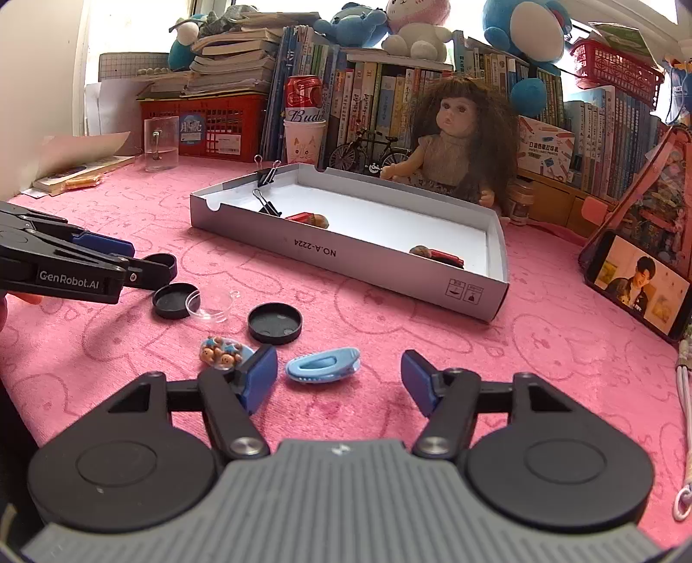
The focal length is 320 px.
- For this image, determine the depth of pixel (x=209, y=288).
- 22.4cm.
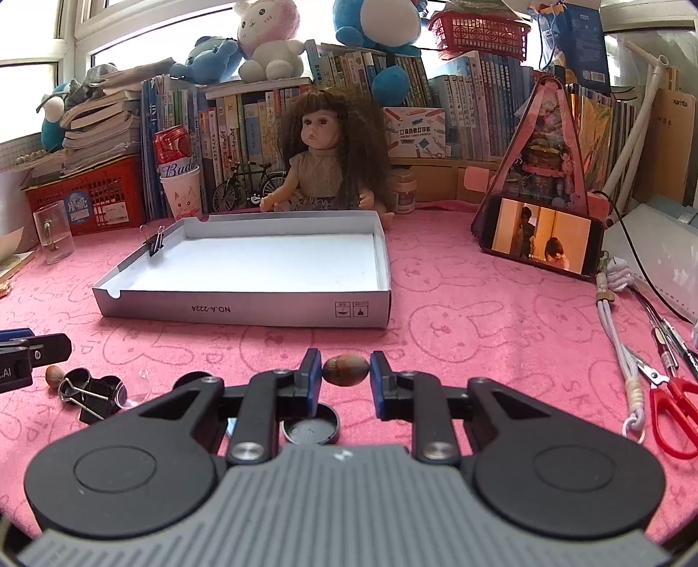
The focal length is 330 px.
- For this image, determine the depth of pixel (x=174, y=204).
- 52.9cm.
